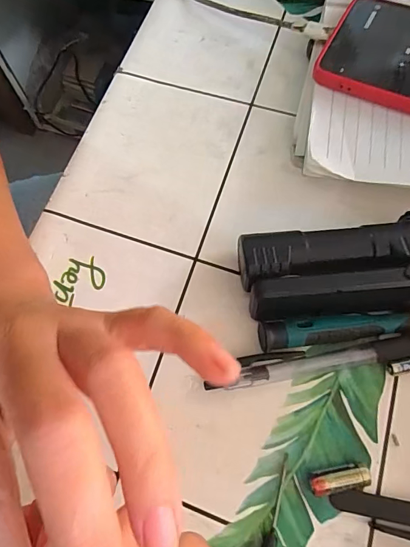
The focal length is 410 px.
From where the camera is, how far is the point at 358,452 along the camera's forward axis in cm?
22.0

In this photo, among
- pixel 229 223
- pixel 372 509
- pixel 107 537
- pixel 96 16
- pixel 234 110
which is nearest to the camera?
pixel 107 537

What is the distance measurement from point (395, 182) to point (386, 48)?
0.09 metres

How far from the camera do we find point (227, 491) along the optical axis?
0.696ft

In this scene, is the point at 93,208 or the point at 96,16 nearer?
the point at 93,208

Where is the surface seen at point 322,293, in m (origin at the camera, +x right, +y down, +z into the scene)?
(0.057, 0.008, 0.209)

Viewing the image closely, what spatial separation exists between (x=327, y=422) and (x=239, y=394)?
0.05m

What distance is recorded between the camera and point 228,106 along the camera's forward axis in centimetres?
27.8

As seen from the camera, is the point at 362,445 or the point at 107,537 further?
the point at 362,445

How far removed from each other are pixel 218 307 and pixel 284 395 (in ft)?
0.19

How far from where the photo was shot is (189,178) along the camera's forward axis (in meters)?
0.26

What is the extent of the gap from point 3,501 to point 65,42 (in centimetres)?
113.2

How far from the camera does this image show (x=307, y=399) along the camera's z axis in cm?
22.5

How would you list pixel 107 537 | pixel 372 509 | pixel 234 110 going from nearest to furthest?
pixel 107 537 → pixel 372 509 → pixel 234 110

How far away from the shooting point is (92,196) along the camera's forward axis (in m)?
0.26

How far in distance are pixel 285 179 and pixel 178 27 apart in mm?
155

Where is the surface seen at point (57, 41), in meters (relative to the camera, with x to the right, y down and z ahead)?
(-0.387, -0.608, 0.968)

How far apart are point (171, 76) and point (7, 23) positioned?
0.82 metres

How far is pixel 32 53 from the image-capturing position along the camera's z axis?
0.94m

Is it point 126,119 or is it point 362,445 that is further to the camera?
point 126,119

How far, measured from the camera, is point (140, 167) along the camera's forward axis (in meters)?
0.26

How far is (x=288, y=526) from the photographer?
20.9cm

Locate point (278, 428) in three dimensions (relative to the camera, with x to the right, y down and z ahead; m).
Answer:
(0.036, 0.077, 0.221)
